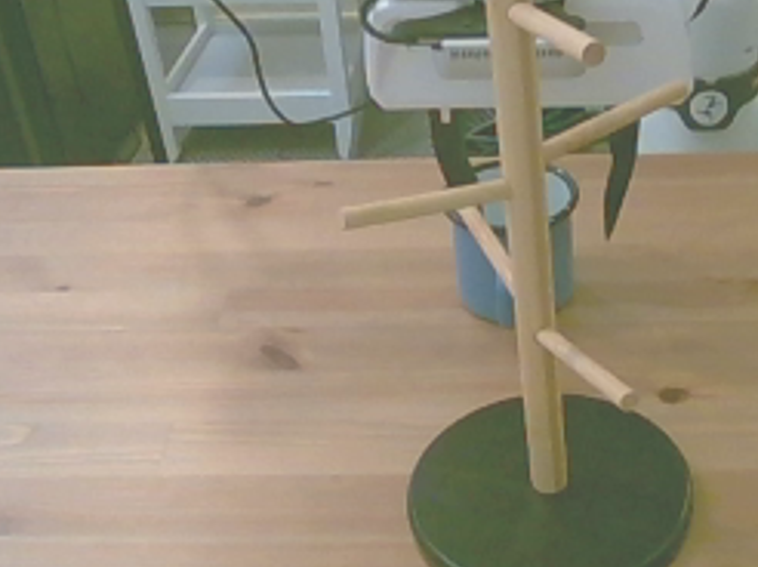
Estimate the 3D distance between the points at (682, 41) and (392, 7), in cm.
17.1
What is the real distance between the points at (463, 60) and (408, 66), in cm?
3.5
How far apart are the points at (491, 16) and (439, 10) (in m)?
0.03
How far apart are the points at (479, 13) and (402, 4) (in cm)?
4.5
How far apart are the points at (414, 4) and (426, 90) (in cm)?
6.0
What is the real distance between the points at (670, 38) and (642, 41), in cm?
1.6
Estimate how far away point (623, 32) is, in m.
0.70
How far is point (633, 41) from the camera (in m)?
0.70
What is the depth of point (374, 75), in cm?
73.6
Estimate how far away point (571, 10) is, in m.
0.70
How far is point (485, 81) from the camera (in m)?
0.73
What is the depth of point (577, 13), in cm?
69.8
